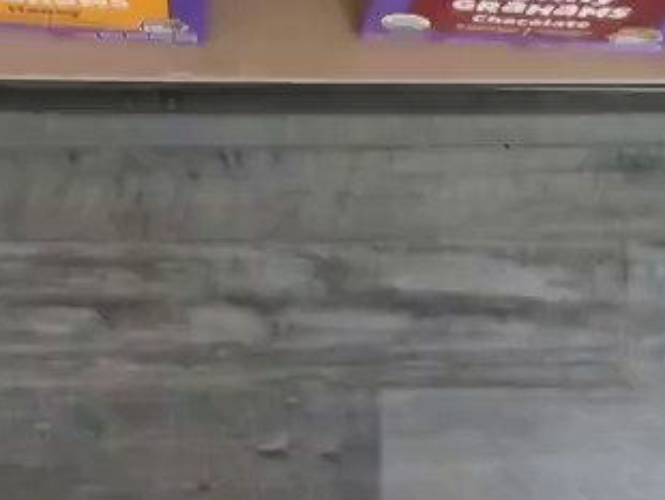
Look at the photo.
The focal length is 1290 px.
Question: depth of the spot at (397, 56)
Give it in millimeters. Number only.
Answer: 604

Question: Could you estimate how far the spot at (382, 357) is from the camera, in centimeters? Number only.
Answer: 64.9

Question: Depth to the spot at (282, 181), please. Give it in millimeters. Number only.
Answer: 659

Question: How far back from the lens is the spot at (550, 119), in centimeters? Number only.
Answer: 67.8

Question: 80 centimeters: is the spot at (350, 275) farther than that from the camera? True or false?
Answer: false

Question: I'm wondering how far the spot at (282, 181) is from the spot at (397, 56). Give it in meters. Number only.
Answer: 0.094

